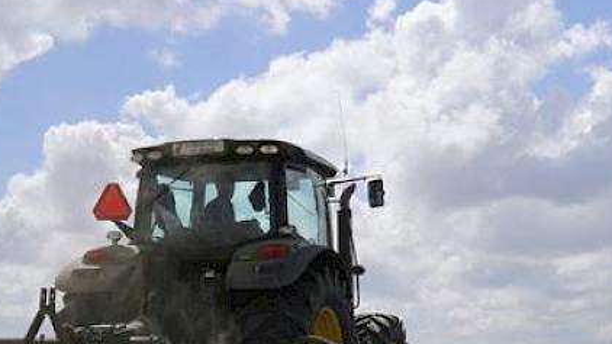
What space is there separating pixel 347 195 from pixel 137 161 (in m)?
2.19

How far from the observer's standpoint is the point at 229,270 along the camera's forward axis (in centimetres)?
863

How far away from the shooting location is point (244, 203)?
9702 millimetres

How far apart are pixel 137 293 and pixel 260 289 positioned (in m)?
1.05

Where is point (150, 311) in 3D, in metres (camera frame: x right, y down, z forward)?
(-1.28, 1.15, 9.02)

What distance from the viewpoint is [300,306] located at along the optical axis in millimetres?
8639

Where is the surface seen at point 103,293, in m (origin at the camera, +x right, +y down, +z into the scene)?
(-1.64, 0.99, 8.91)

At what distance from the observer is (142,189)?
10091mm

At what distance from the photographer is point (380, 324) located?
1106 cm

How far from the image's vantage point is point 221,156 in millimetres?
9691

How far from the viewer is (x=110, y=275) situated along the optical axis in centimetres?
884

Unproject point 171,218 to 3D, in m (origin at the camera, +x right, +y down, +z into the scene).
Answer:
(-1.20, 0.42, 9.83)

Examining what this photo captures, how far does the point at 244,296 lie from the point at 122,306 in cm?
99

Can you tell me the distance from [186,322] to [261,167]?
5.20 feet

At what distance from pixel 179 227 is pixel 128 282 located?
1020mm

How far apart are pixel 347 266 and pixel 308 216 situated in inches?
32.1

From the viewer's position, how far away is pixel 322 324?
9.13m

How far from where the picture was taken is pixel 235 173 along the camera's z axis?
9.74 metres
